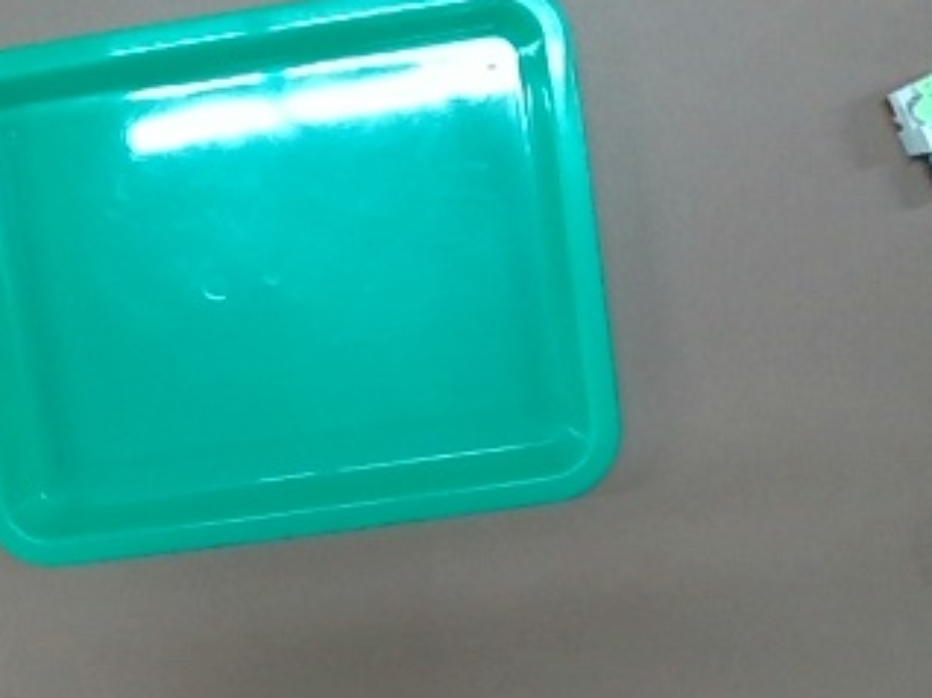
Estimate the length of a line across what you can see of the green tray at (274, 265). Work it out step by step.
Real size ≈ 26.0 cm
Opposite edges: (230, 15), (309, 531)
Apparent size = √((309 - 230)² + (531 - 15)²) = 522 px
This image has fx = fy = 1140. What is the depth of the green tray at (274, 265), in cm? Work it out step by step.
Distance from the camera = focal length × real size / apparent size = 1140 × 26.0 / 522 = 56.8 cm
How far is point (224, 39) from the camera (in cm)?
55.9
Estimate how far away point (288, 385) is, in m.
0.60
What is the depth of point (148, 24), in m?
0.58
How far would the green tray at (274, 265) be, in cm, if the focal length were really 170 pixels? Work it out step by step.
Distance from the camera = focal length × real size / apparent size = 170 × 26.0 / 522 = 8.5 cm
